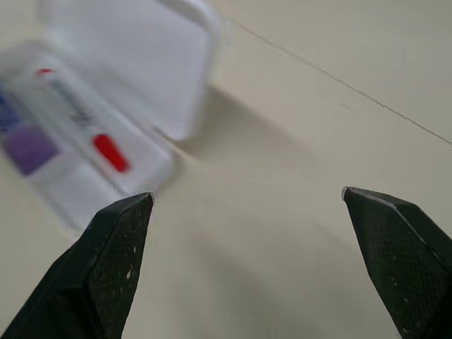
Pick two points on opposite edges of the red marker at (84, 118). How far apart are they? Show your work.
Physical span ≈ 1.4 cm
Endpoints: (77, 125), (89, 114)
Span in the image = √((89 - 77)² + (125 - 114)²) = 16 px
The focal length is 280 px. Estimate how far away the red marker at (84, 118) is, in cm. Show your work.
Depth = focal length × physical span / span in the image = 280 × 1.4 / 16 = 24.5 cm
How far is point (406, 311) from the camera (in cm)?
6.8
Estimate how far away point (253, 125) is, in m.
0.245
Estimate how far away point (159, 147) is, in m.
0.226
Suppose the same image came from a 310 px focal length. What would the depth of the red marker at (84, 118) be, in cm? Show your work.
Depth = focal length × physical span / span in the image = 310 × 1.4 / 16 = 27.1 cm
